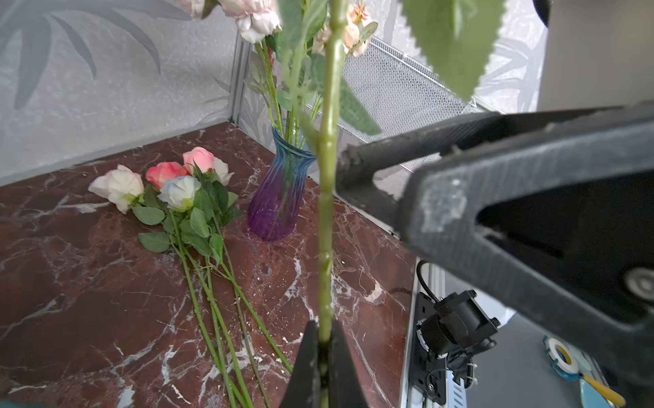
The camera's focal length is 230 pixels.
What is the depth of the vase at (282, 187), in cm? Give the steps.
Actual span ≈ 8.0 cm
Edge pixels: (262, 181), (302, 193)
Apparent span = √((302 - 262)² + (193 - 181)²) = 42 px
Distance = focal length × actual span / apparent span = 230 × 8.0 / 42 = 43.8 cm
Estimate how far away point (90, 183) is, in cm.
42.2
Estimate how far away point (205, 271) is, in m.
0.40
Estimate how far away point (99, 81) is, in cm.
43.7
